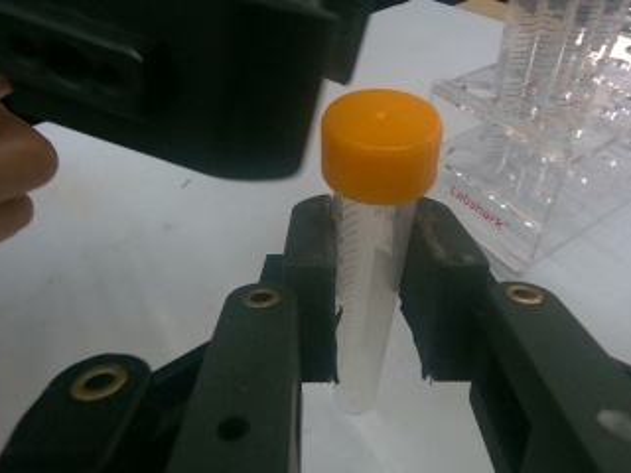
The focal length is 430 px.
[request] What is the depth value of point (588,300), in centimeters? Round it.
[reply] 20 centimeters.
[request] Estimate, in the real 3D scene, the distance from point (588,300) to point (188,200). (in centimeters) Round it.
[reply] 23 centimeters.
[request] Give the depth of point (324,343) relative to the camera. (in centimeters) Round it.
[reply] 8 centimeters.
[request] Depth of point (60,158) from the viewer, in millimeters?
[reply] 319 millimeters.
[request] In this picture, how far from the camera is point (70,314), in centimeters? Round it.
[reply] 22 centimeters.
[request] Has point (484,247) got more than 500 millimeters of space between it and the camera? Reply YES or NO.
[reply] NO.
